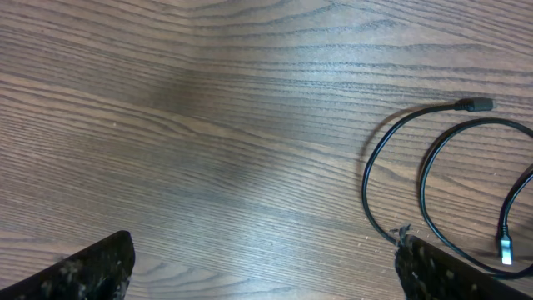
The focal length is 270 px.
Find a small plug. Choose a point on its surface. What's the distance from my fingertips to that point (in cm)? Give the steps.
Where the fingertips would meet: at (265, 246), depth ~ 9.5 cm
Small plug: at (472, 104), depth ~ 24.5 cm
Forward = object depth - fingertip depth = 24.5 - 9.5 = 15.0 cm
Right of the fingertips ~ 18.8 cm
Down from the fingertips ~ -7.6 cm
Distance = sqrt(forward**2 + right**2 + down**2) = sqrt(15.0**2 + 18.8**2 + (-7.6)**2) = 25.2 cm
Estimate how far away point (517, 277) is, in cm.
29.0
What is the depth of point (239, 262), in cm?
29.2
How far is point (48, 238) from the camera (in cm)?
28.2
